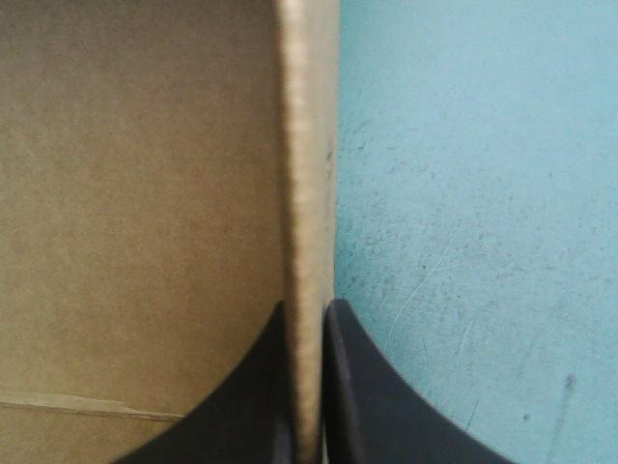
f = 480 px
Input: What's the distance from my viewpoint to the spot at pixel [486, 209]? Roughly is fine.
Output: 0.36 meters
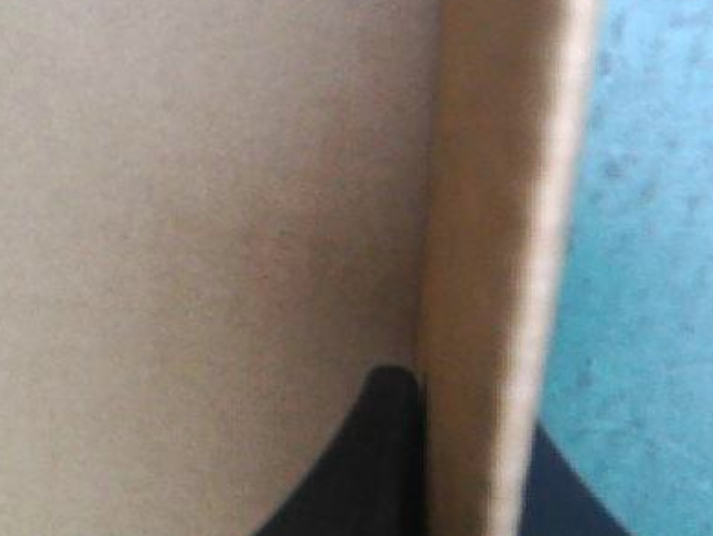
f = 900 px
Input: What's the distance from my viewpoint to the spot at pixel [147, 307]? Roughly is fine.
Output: 0.17 meters
